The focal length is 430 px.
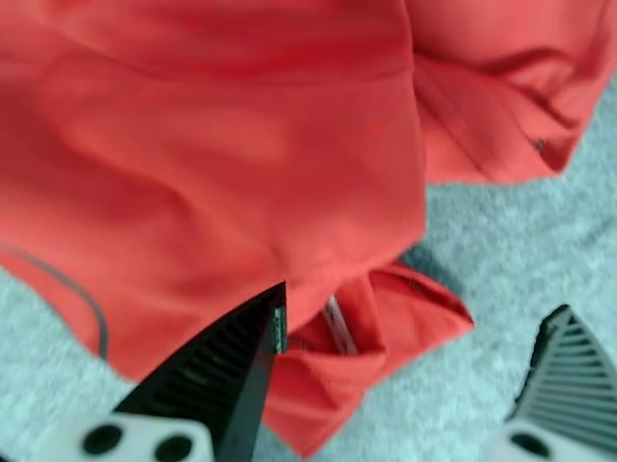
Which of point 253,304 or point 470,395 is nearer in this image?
point 253,304

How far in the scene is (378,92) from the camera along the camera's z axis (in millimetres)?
113

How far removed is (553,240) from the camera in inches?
6.83

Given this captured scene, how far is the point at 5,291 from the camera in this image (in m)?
0.183

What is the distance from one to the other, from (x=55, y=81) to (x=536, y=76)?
14.8 centimetres

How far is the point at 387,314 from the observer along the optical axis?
173 millimetres

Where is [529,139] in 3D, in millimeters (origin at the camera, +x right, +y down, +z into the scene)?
(74, -31, 147)

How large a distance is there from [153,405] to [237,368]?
0.019m

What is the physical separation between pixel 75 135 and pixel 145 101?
2.6 centimetres

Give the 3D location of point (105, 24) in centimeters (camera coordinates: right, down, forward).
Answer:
(-5.7, -5.8, 12.3)

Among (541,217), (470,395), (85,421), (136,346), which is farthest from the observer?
(470,395)

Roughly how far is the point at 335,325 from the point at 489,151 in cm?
8.5

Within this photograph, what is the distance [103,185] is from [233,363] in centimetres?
7.3

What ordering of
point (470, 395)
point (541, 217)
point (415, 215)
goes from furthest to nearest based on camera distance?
point (470, 395), point (541, 217), point (415, 215)

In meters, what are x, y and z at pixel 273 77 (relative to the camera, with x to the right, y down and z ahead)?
(-0.009, -0.042, 0.117)

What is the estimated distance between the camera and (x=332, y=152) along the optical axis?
0.375ft

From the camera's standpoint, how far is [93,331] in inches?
6.00

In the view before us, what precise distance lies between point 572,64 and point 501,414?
14.8cm

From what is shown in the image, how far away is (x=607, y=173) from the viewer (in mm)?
166

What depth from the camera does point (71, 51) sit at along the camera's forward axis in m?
0.128

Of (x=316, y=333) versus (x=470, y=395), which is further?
(x=470, y=395)

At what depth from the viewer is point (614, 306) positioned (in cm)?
18.1

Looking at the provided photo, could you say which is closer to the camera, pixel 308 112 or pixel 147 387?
pixel 147 387
